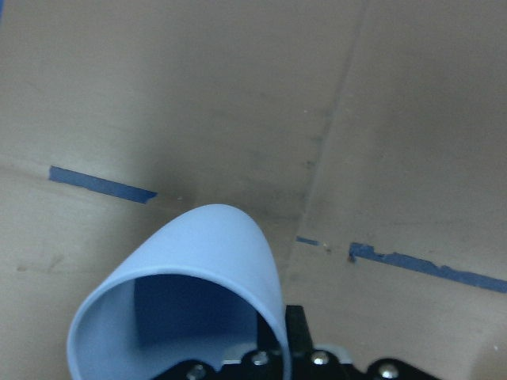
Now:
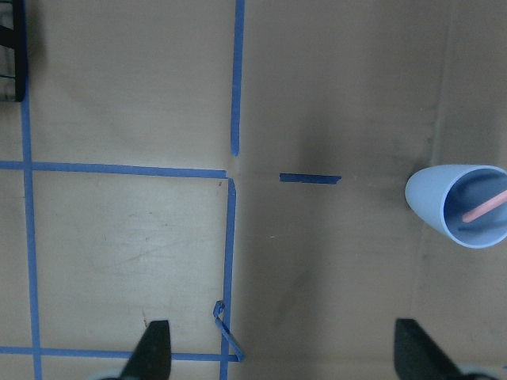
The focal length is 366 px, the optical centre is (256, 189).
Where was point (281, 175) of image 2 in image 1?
[53, 169]
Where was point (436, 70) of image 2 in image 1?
[340, 54]
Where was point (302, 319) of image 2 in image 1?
out of view
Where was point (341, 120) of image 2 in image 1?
[171, 100]
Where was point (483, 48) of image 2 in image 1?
[419, 37]
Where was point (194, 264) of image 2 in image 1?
out of view
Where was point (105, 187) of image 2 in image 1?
out of view
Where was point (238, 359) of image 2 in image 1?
out of view
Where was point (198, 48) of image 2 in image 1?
out of view
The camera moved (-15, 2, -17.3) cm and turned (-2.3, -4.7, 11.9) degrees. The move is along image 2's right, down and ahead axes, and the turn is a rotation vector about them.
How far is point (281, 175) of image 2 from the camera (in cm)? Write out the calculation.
In image 1: (53, 169)
Lens distortion: small
Without the rotation = (53, 169) rotated by (2.3, 4.7, -11.9) degrees = (89, 193)
Parallax in x = 89 - 281 = -192 px
Pixels from centre = 89 - 256 = -167 px
Depth = (focal length · move right - pixels from centre · move ahead) / parallax = (366 · (-15) - (-167) · (-17.3)) / (-192) = (-5490 - 2889.1) / (-192) = -8379.1 / (-192) = 43.6 cm
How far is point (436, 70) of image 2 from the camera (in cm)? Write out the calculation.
In image 1: (340, 54)
Lens distortion: small
Without the rotation = (340, 54) rotated by (2.3, 4.7, -11.9) degrees = (341, 16)
Parallax in x = 341 - 436 = -95 px
Pixels from centre = 341 - 256 = 85 px
Depth = (focal length · move right - pixels from centre · move ahead) / parallax = (366 · (-15) - 85 · (-17.3)) / (-95) = (-5490 - (-1470.5)) / (-95) = -4019.5 / (-95) = 42.3 cm
